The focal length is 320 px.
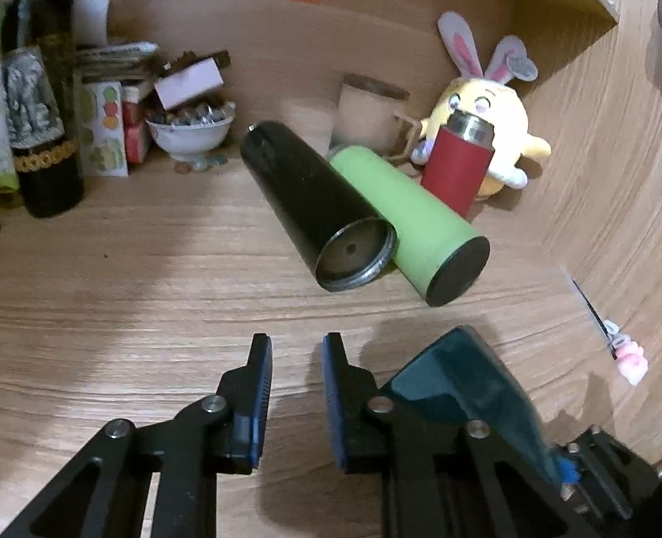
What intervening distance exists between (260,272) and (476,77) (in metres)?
0.426

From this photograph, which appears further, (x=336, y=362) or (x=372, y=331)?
(x=372, y=331)

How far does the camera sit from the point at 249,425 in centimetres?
7.4

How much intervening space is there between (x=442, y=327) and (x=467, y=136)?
17.4 cm

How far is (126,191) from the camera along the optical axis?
0.266 m

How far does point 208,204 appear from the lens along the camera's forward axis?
0.277 metres

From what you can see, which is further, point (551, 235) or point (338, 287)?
point (551, 235)

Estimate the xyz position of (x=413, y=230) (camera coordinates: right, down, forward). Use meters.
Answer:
(0.060, -0.028, 0.226)

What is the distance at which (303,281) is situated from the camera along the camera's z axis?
0.230m

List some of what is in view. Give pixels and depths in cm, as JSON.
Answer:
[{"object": "wooden desk", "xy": [117, 291], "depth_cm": 17.8}, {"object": "red bottle", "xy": [454, 167], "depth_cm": 27.5}, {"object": "black flask", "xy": [314, 203], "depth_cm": 21.3}, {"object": "dark teal cup", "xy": [460, 380], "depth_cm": 10.3}, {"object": "green flask", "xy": [408, 219], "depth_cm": 23.1}]

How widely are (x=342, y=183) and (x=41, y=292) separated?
24.0 cm

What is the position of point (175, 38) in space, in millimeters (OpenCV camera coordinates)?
(-188, -294, 287)

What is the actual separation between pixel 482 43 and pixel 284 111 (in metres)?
0.360

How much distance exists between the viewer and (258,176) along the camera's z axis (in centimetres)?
27.5

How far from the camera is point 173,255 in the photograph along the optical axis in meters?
0.217

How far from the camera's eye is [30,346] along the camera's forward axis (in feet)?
0.408

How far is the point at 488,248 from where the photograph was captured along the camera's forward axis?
22.5 centimetres

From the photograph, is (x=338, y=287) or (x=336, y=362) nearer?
(x=336, y=362)
